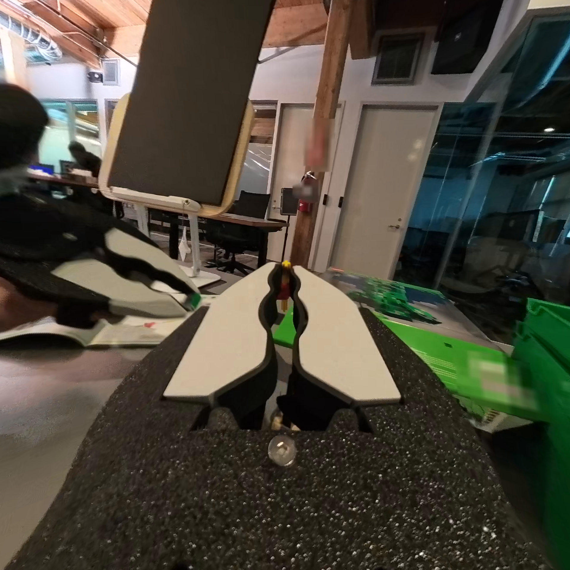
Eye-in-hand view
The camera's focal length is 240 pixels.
[request] Which is farther out, point (546, 438) or point (4, 119)?
[reply] Point (546, 438)
[request] Give me the depth of point (568, 536). A rough figure will do.
[reply] 5 inches
[request] Where along the depth axis is point (451, 290), counting from the camera? A rough figure will do.
[reply] 99 inches
[request] Which is the far one, point (490, 301) or point (487, 417)?
[reply] Point (490, 301)
